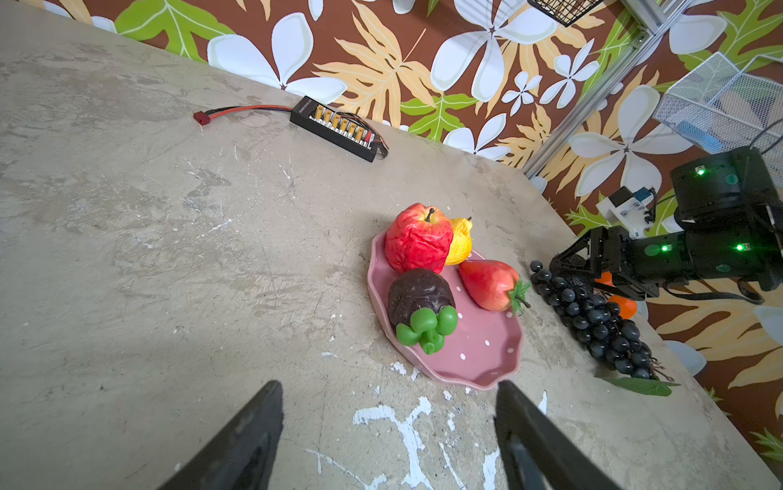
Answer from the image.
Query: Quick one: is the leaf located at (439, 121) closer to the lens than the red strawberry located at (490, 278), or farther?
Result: Farther.
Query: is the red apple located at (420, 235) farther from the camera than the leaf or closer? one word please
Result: Closer.
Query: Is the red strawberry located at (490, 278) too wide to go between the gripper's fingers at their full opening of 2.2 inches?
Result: Yes.
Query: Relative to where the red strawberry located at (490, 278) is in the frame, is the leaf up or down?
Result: Up.
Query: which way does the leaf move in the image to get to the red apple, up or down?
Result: Down.
